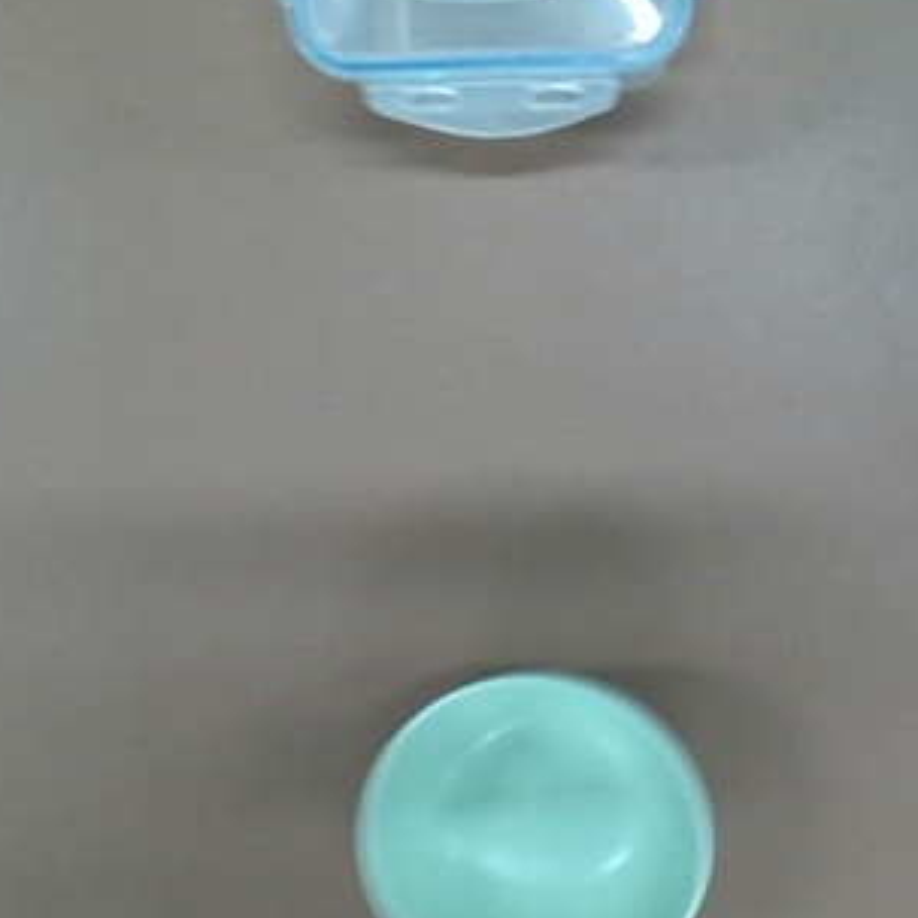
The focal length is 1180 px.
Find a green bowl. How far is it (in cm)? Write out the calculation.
Pixel: (534, 819)
Edge pixels: (359, 840), (713, 840)
Span in the image = 713 - 359 = 354 px
Real span: about 13.7 cm
Depth = focal length * real span / span in the image = 1180 * 13.7 / 354 = 45.7 cm
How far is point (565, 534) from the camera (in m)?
0.477
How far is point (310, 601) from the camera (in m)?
0.492
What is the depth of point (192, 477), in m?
0.485
